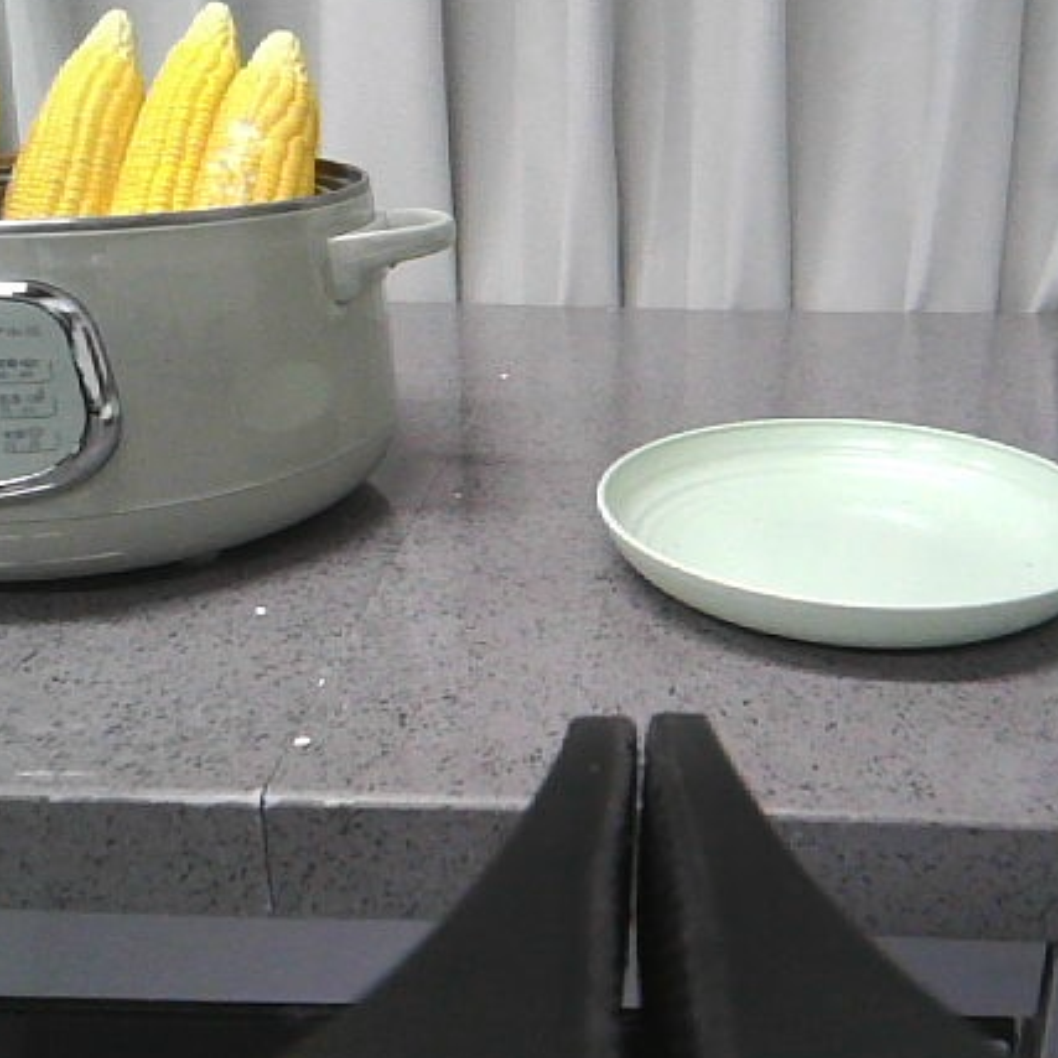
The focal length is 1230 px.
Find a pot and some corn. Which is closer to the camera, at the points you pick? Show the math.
Pot: pixel (117, 390), depth: about 41.2 cm
Corn: pixel (68, 164), depth: about 54.2 cm
Compare the depths: 41.2 < 54.2
Closer: pot
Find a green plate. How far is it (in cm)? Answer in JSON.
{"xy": [833, 531], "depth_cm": 50.2}
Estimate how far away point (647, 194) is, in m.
0.918
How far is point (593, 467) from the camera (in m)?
0.592
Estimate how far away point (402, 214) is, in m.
0.518
